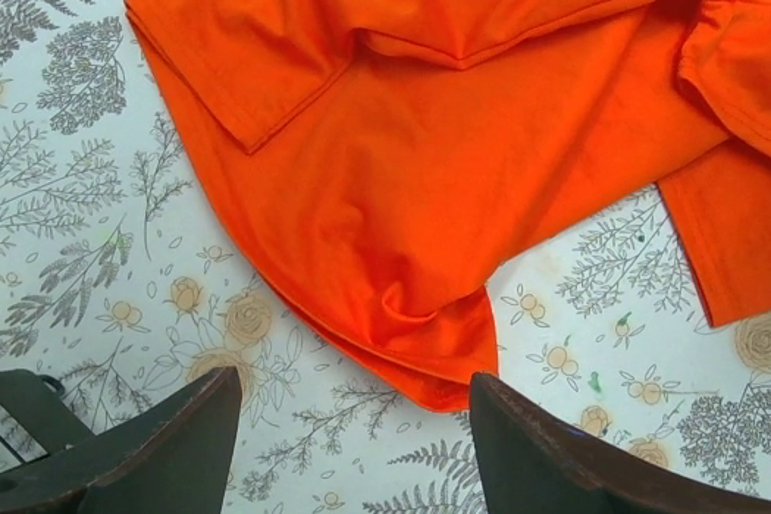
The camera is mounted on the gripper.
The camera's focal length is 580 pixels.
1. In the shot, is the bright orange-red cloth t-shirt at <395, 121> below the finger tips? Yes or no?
no
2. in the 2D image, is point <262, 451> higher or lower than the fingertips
lower
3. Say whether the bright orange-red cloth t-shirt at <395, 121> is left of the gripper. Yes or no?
no
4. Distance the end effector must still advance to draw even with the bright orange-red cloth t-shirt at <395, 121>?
roughly 21.7cm
